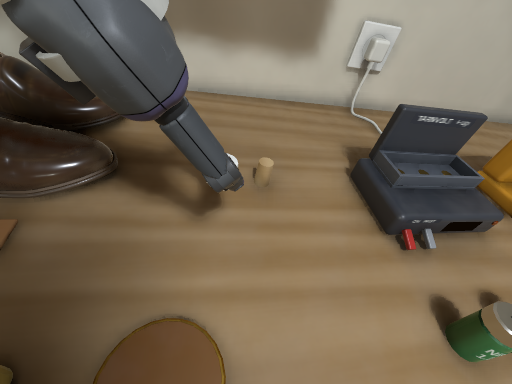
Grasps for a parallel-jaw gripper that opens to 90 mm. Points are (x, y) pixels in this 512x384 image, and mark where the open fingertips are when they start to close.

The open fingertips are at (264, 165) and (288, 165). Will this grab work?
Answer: No

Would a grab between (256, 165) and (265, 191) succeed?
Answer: Yes

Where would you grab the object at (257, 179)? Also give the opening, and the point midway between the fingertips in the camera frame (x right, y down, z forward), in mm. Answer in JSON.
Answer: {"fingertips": [[247, 174], [277, 182]], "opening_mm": 43, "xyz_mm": [9, -19, 344]}

